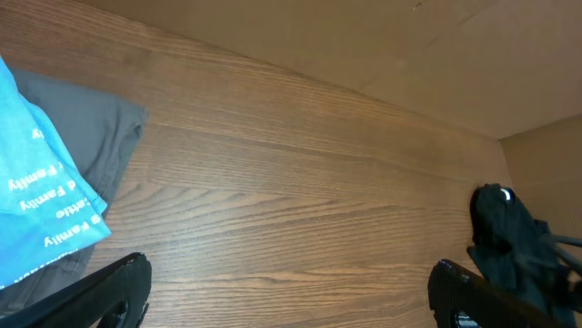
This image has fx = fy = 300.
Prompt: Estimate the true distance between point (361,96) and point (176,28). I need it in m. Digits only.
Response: 0.411

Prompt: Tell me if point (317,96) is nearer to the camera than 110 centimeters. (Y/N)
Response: Y.

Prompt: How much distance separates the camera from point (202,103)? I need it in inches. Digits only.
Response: 18.4

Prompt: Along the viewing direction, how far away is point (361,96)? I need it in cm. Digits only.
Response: 68.3

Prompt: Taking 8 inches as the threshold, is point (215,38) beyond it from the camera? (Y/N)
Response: Y.

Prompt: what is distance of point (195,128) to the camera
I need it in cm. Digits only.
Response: 44.9

